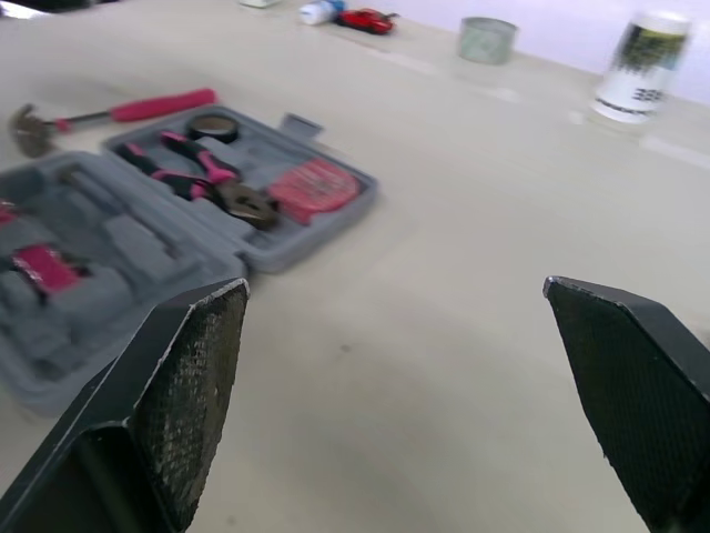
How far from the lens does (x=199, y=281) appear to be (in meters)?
0.25

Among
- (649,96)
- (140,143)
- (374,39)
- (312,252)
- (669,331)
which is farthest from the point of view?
(374,39)

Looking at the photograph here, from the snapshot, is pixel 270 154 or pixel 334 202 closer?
pixel 334 202

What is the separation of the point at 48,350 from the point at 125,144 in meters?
0.19

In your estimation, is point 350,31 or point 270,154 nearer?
point 270,154

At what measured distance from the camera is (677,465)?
6.1cm

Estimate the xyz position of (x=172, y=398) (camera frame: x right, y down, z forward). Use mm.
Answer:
(-27, 20, 63)

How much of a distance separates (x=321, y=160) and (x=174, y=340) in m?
0.29

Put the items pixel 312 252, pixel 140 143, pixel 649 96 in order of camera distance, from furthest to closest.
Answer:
pixel 649 96 → pixel 140 143 → pixel 312 252

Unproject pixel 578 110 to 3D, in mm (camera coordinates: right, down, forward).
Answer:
(271, -185, 524)

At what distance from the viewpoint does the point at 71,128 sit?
0.39m

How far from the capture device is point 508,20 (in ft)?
2.31

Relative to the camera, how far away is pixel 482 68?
61.8 centimetres

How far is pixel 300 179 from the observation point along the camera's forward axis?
31.5cm

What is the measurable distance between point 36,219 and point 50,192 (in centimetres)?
3.2

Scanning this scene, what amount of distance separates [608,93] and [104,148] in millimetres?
523

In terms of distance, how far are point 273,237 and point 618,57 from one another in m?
0.45

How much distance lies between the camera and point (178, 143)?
348 millimetres

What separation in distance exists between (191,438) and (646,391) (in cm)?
7.2

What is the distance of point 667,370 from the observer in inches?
2.46

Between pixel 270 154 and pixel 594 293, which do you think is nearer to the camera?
pixel 594 293

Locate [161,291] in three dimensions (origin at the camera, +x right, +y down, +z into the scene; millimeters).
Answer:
(-109, 16, 242)

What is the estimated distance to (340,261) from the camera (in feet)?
0.94
